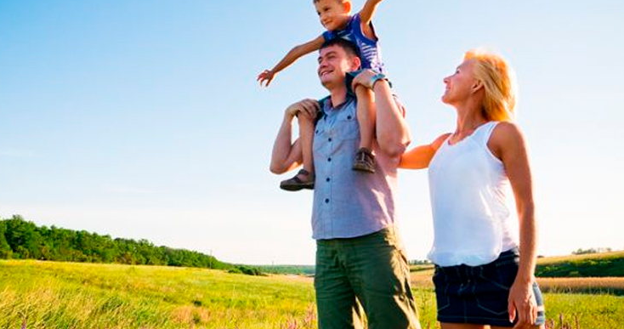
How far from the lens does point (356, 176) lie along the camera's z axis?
2950 mm

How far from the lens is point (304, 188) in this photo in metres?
3.41

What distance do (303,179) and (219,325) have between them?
7006mm

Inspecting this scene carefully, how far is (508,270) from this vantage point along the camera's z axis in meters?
2.26

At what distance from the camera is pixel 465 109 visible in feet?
8.88

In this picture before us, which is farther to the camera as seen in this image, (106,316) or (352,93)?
(106,316)

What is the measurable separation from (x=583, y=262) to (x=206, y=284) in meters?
45.6

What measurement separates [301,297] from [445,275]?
33.2 m

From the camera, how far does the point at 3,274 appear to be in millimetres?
28581

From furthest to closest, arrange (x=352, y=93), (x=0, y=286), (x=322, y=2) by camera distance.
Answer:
(x=0, y=286), (x=322, y=2), (x=352, y=93)

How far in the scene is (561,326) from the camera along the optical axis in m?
4.30

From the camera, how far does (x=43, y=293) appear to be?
1137cm

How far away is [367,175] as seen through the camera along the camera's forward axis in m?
2.96

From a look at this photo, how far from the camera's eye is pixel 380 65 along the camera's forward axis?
12.2ft

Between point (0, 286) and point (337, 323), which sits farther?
point (0, 286)

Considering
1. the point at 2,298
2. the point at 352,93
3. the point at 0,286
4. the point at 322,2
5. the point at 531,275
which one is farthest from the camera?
the point at 0,286

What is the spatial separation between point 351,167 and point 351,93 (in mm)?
663

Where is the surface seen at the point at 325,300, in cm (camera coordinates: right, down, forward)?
(8, 91, 297)

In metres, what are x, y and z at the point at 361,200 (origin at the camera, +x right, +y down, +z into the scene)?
(0.32, 0.23, 2.86)

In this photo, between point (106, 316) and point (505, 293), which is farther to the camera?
point (106, 316)

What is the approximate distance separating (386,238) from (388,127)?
708 millimetres

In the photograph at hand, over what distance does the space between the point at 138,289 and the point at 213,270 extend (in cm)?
3944

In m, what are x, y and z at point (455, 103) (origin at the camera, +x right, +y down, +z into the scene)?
(0.88, -0.38, 2.76)
